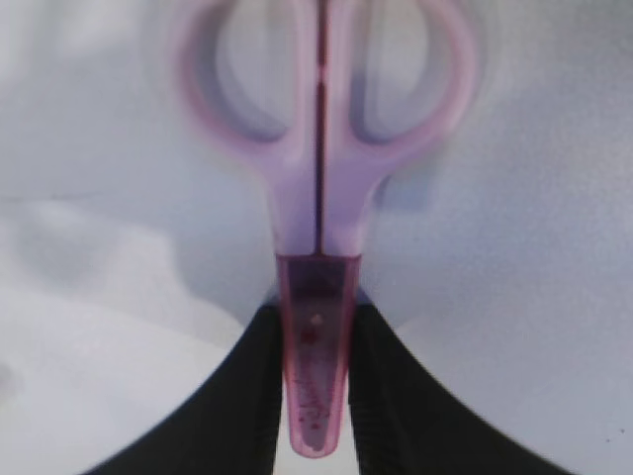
- pixel of the pink scissors: <318, 198>
